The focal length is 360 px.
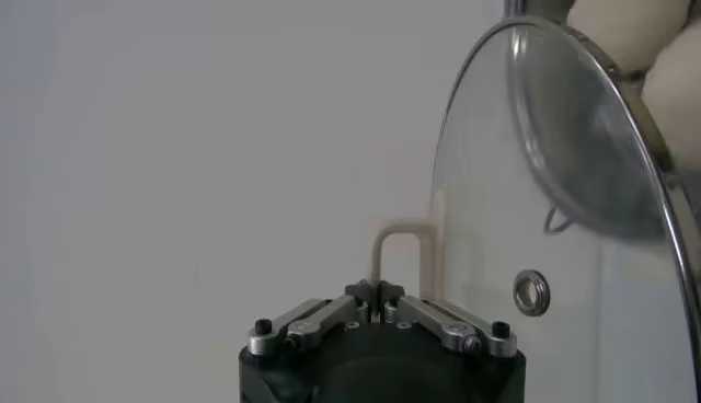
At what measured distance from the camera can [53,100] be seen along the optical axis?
1.754 feet

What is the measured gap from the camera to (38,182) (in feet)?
1.806

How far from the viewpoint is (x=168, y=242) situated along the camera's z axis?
0.549m

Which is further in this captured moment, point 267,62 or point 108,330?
point 108,330

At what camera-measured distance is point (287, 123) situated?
0.517 meters

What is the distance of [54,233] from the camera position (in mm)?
557

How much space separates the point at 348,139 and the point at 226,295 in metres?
0.300

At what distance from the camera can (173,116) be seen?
529mm

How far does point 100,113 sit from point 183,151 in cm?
13.8

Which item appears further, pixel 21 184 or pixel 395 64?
pixel 21 184

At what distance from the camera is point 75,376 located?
572mm

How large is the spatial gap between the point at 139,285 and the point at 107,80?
0.312m

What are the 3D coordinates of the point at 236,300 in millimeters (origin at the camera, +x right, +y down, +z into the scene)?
(-178, 149, 551)

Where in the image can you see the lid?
(571, 164)

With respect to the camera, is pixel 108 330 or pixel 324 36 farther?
pixel 108 330

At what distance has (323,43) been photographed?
0.506 m

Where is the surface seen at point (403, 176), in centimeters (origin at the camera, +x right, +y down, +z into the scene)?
(7.4, -3.8, 52.1)

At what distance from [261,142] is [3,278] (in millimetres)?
467
